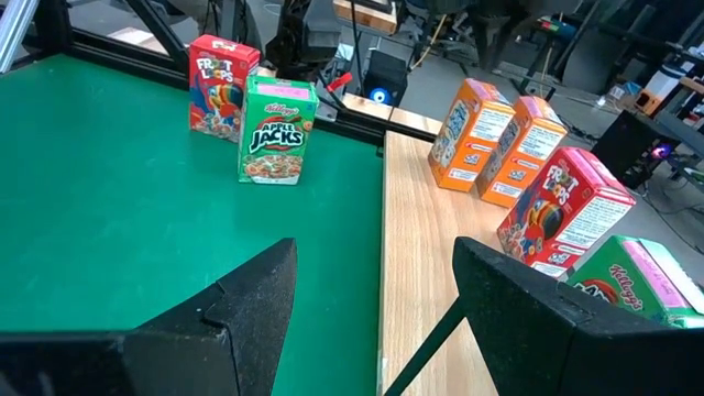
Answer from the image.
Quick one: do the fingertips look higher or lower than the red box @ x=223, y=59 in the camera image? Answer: In the camera image, the fingertips appear lower than the red box @ x=223, y=59.
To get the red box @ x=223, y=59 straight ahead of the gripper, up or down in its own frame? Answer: Move the gripper up.
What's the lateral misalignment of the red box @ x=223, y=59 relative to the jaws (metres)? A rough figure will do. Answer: Probably 0.16 m left.
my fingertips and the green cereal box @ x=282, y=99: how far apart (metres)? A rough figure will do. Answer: Approximately 0.30 m.
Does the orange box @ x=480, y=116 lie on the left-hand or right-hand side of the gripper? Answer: Should be right.
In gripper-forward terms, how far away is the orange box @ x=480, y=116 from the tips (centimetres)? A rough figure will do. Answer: 30 cm in the pointing direction.
